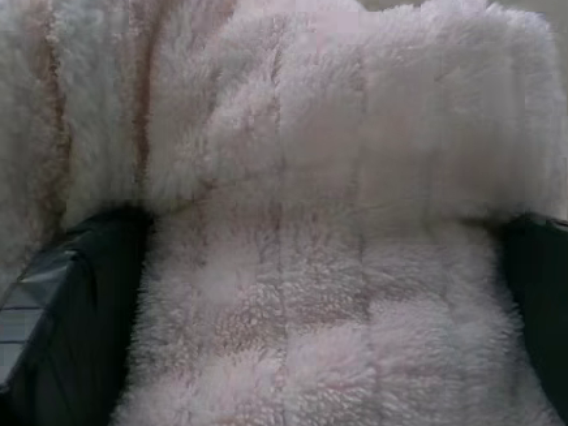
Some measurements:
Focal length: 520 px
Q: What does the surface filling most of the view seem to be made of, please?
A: Plush, fleecy fabric
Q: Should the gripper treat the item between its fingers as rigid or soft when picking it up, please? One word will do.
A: Soft
Q: does the camera sit more than 10 centimeters from the point at pixel (301,257)
Return JSON.
A: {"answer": false}
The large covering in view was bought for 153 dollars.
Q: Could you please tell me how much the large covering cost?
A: 153 dollars
Q: Can you tell how far pixel (61,325) is from the camera, in cm? Return JSON.
A: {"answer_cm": 6.5}
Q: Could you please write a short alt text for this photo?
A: Two dark gripper fingers are positioned over a fluffy, pale pink fabric with ribbed lines.
